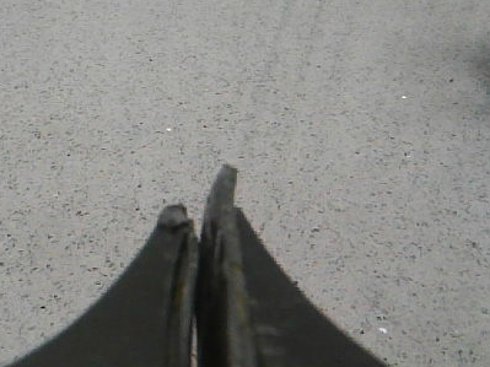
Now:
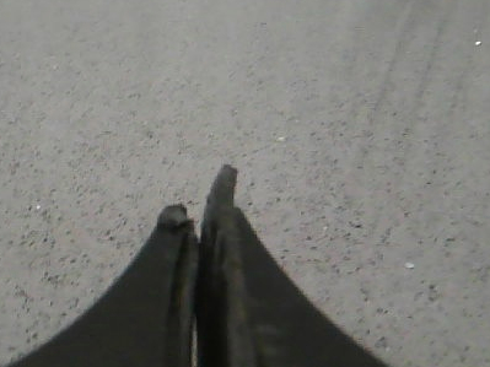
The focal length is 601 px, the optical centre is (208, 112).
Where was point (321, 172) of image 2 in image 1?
[206, 166]
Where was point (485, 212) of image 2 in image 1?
[350, 199]
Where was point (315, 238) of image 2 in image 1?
hidden
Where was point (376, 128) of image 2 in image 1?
[259, 110]
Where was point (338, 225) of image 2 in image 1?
hidden
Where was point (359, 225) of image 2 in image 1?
hidden
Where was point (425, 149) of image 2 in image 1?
[302, 131]
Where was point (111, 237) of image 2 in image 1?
[1, 263]
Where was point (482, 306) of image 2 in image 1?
[339, 300]
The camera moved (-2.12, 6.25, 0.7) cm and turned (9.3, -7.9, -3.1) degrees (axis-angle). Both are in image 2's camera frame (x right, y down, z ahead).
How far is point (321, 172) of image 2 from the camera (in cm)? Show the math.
Same point in image 1: (206, 166)
Lens distortion: small
With the camera's turn undone = (206, 166) rotated by (-9.3, 7.9, 3.1) degrees = (285, 270)
Parallax in y = 270 - 172 = 98 px
Pixels from centre = 270 - 112 = 158 px
Depth = (focal length * move down - pixels from centre * move ahead) / parallax = (601 * 6.25 - 158 * 0.7) / 98 = (3756.25 - 110.6) / 98 = 3645.65 / 98 = 37.2 cm
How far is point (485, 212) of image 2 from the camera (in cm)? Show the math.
Same point in image 1: (350, 199)
Lens distortion: small
With the camera's turn undone = (350, 199) rotated by (-9.3, 7.9, 3.1) degrees = (441, 319)
Parallax in y = 319 - 212 = 107 px
Pixels from centre = 319 - 112 = 207 px
Depth = (focal length * move down - pixels from centre * move ahead) / parallax = (601 * 6.25 - 207 * 0.7) / 107 = (3756.25 - 144.9) / 107 = 3611.35 / 107 = 33.8 cm
